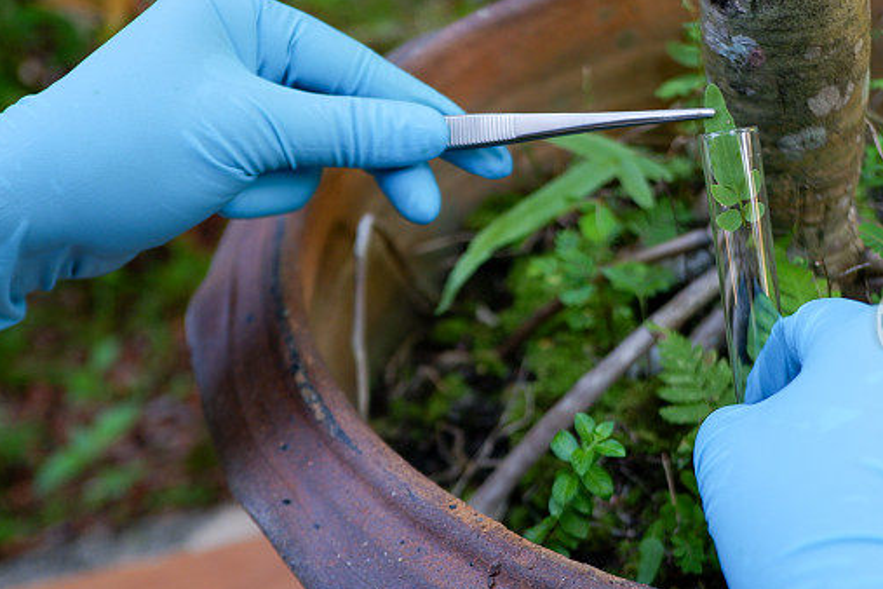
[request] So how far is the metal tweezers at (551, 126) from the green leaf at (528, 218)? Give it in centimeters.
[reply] ~6 centimeters
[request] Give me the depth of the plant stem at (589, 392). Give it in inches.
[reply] ~14 inches
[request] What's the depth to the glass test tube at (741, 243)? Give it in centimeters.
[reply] ~31 centimeters
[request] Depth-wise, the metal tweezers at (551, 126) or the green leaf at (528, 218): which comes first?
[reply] the metal tweezers
